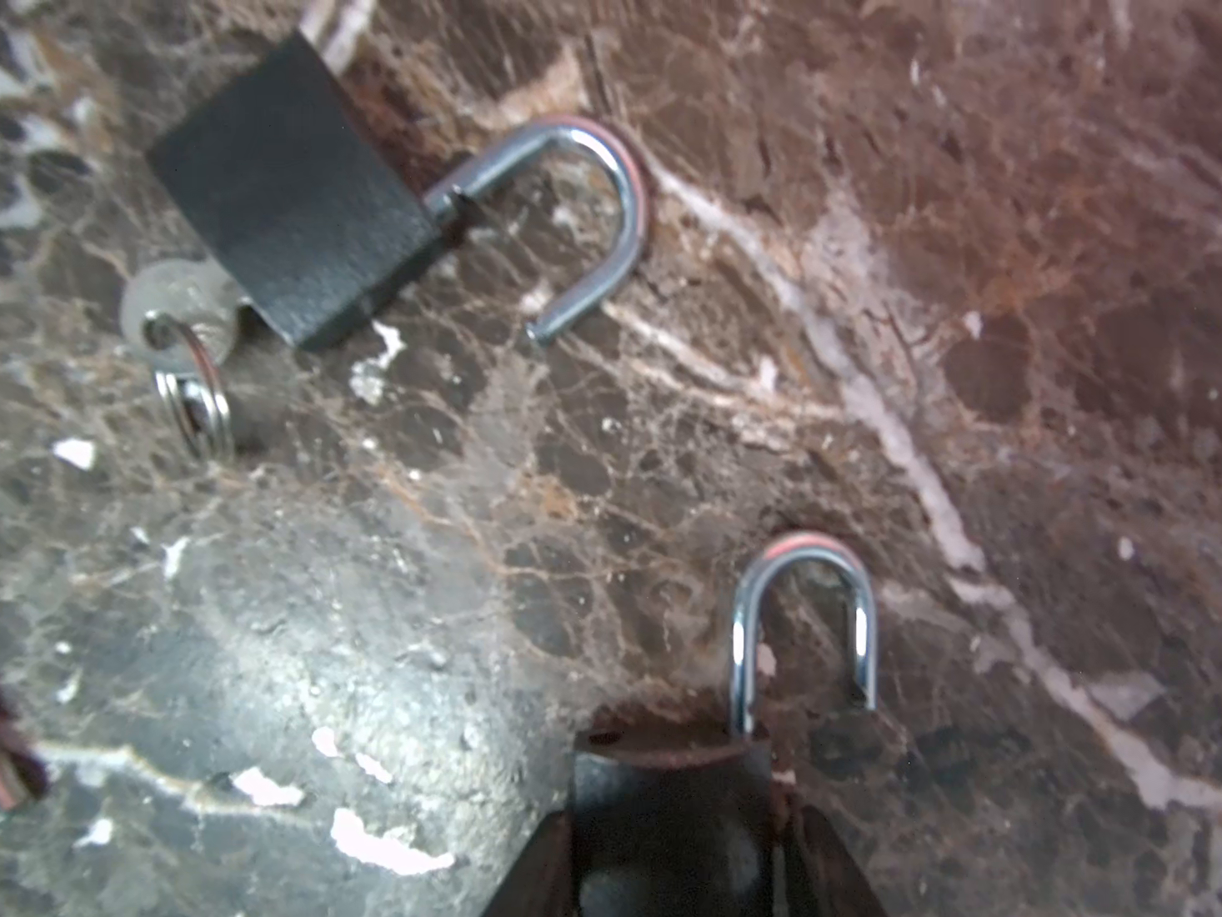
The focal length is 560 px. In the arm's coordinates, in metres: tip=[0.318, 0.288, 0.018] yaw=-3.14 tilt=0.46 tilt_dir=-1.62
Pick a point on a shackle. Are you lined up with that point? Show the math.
Shackle: at (803, 548)
Spot straight below the gripper: (671, 840)
Error right in the image ≈ 0.022 m
Error up in the image ≈ 0.046 m
Image right, in the arm's axes = (cos(yaw), sin(yaw)) = (cos(-3.14), sin(-3.14)) = (-1.000, -0.002)
Image up, in the arm's axes = (-sin(yaw), cos(yaw)) = (0.002, -1.000)
Move = error right × image right + error up × image up = 0.022 × (-1.000, -0.002) + 0.046 × (0.002, -1.000) = (-0.022, -0.046) m
New position = tip + move = (0.318, 0.288) + (-0.022, -0.046) = (0.296, 0.242) m
Length of the move = √((-0.022)² + (-0.046)²) = 0.051 m
Lined up (within 0.02 m)? 0.051 ≥ 0.02, so no
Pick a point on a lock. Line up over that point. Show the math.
Lock: at (672, 831)
Spot straight below the gripper: (671, 840)
Error right in the image ≈ -0.001 m
Error up in the image ≈ 0.006 m
Image right, in the arm's axes = (cos(yaw), sin(yaw)) = (cos(-3.14), sin(-3.14)) = (-1.000, -0.002)
Image up, in the arm's axes = (-sin(yaw), cos(yaw)) = (0.002, -1.000)
Move = error right × image right + error up × image up = -0.001 × (-1.000, -0.002) + 0.006 × (0.002, -1.000) = (0.001, -0.006) m
New position = tip + move = (0.318, 0.288) + (0.001, -0.006) = (0.319, 0.282) m
Length of the move = √(0.001² + (-0.006)²) = 0.006 m
Lined up before moving (within 0.02 m)? 0.006 < 0.02, so yes
